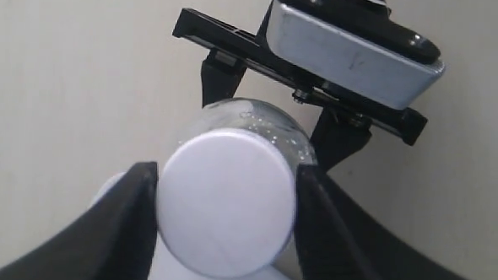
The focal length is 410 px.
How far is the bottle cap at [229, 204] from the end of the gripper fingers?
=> Close to 1.3 cm.
